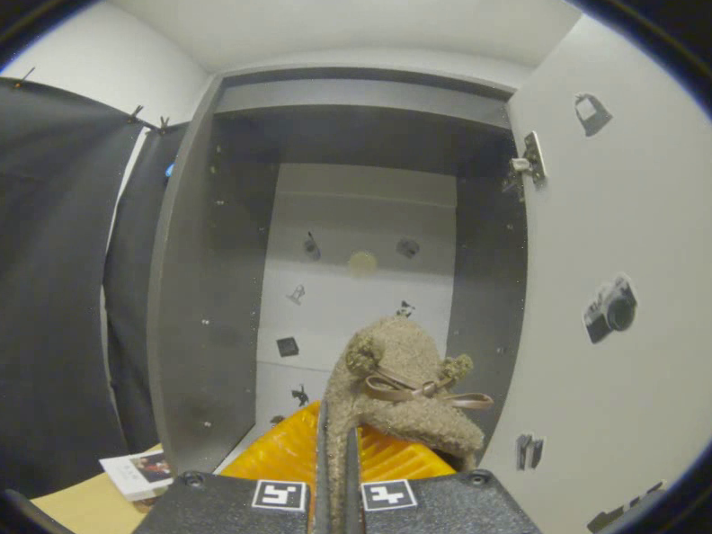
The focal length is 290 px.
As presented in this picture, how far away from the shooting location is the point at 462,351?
1.368 feet

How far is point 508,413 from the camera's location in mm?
229

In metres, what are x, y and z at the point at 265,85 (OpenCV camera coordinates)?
(-0.100, -0.256, 0.280)

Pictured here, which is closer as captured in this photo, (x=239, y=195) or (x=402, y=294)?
(x=239, y=195)

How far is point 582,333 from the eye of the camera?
16.1 centimetres

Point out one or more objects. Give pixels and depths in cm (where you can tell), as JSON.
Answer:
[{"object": "brown ribbon bow", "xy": [407, 384]}, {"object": "pale back panel", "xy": [358, 258], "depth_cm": 54.8}, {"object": "small booklet", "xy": [143, 474], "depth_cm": 37.6}, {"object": "tall dark grey shoe cabinet", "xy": [205, 321], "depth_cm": 31.9}]

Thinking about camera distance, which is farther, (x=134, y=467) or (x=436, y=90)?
(x=134, y=467)

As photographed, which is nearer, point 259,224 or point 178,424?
point 178,424

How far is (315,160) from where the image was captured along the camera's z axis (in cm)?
54.2

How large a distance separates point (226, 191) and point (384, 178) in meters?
0.329

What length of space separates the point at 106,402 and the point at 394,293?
1.084 metres

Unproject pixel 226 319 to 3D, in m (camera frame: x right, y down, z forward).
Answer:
(-0.183, 0.083, 0.384)

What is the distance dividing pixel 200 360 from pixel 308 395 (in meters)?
0.262

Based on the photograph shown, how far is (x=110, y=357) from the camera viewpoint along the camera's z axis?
725 mm

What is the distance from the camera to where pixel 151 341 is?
0.221 meters

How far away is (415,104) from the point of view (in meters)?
0.273

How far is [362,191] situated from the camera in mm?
574

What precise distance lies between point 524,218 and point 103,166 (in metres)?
1.197
